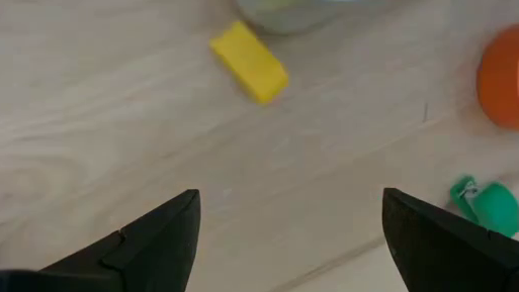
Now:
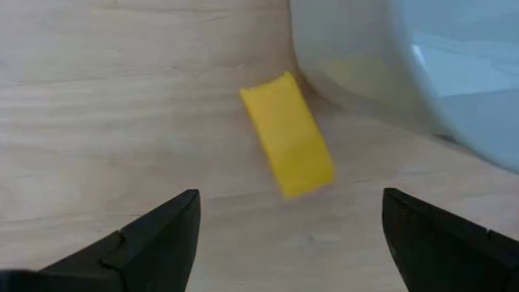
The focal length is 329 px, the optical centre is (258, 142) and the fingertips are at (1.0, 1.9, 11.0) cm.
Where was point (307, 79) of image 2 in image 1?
[253, 23]
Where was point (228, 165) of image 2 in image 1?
[218, 101]
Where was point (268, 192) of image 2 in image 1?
[251, 112]
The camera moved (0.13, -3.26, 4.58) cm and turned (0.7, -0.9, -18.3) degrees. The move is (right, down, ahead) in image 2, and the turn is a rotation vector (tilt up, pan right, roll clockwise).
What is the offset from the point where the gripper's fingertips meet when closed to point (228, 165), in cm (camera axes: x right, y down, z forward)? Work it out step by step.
Same point in image 1: (218, 101)
Lens distortion: small
Corrected for the turn = (218, 101) rotated by (-0.7, 0.9, 18.3) degrees = (237, 95)
Disparity in y = 95 - 165 = -70 px
Pixels from centre = 95 - 142 = -47 px
Depth = (focal length * move down - pixels from centre * move ahead) / disparity = (329 * (-3.26) - (-47) * 4.58) / (-70) = (-1072.54 - (-215.26)) / (-70) = -857.28 / (-70) = 12.2 cm
Right of the camera = (x - centre x) * depth / focal length = (228 - 258) * 12.2 / 329 = -1.1 cm
Down from the camera = (y - centre y) * depth / focal length = (165 - 142) * 12.2 / 329 = 0.9 cm
Offset = (right, down, depth) - fingertips = (-1.1, 0.9, 12.2) - (1.0, 1.9, 11.0) = (-2.1, -1.0, 1.2) cm
Would closing now pinch that exact spot? no
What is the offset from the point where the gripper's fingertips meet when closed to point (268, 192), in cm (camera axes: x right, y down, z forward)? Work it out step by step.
Same point in image 1: (251, 112)
Lens distortion: small
Corrected for the turn = (251, 112) rotated by (-0.7, 0.9, 18.3) degrees = (265, 116)
Disparity in y = 116 - 192 = -76 px
Pixels from centre = 116 - 142 = -26 px
Depth = (focal length * move down - pixels from centre * move ahead) / disparity = (329 * (-3.26) - (-26) * 4.58) / (-76) = (-1072.54 - (-119.08)) / (-76) = -953.46 / (-76) = 12.5 cm
Right of the camera = (x - centre x) * depth / focal length = (268 - 258) * 12.5 / 329 = 0.4 cm
Down from the camera = (y - centre y) * depth / focal length = (192 - 142) * 12.5 / 329 = 1.9 cm
Offset = (right, down, depth) - fingertips = (0.4, 1.9, 12.5) - (1.0, 1.9, 11.0) = (-0.6, 0.0, 1.5) cm
Would closing now pinch that exact spot? maybe
